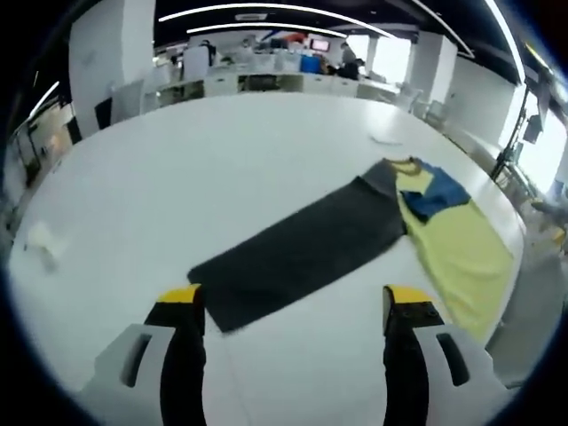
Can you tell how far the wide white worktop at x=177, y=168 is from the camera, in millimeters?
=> 335
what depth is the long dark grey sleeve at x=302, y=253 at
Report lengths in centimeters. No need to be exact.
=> 23
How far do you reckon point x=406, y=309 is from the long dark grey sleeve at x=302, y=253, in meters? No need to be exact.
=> 0.16
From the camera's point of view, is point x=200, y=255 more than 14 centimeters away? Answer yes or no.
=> yes
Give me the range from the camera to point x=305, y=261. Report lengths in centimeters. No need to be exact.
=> 22
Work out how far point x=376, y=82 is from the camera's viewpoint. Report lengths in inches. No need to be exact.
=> 124
